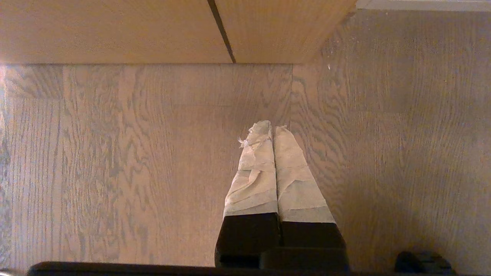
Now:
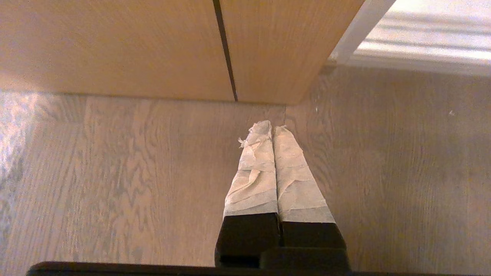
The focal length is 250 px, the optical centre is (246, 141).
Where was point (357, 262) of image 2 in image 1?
[370, 233]
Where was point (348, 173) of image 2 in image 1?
[364, 141]
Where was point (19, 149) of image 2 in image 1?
[0, 131]
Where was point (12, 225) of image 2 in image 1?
[11, 209]
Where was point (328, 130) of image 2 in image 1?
[342, 91]
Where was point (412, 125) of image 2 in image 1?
[442, 81]
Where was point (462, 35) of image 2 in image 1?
out of view
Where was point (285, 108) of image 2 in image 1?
[292, 68]
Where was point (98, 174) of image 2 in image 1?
[90, 153]
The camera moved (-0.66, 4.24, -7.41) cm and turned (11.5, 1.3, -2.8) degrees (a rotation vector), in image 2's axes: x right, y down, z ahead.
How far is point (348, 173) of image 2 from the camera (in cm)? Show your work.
Match in image 1: (364, 141)
Lens distortion: small
With the camera's turn undone = (364, 141) rotated by (-11.5, -1.3, 2.8) degrees = (358, 197)
Disparity in y = 197 - 173 = 24 px
Pixels from centre = 197 - 141 = 56 px
Depth = (focal length * move down - pixels from centre * move ahead) / disparity = (250 * 4.24 - 56 * (-7.41)) / 24 = (1060 - (-414.96)) / 24 = 1474.96 / 24 = 61.5 cm
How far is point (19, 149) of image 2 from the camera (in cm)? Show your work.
Match in image 1: (0, 131)
Lens distortion: small
With the camera's turn undone = (0, 131) rotated by (-11.5, -1.3, 2.8) degrees = (-14, 169)
Disparity in x = -14 - 19 = -33 px
Pixels from centre = -14 - 246 = -260 px
Depth = (focal length * move right - pixels from centre * move ahead) / disparity = (250 * (-0.66) - (-260) * (-7.41)) / (-33) = (-165 - 1926.6) / (-33) = -2091.6 / (-33) = 63.4 cm
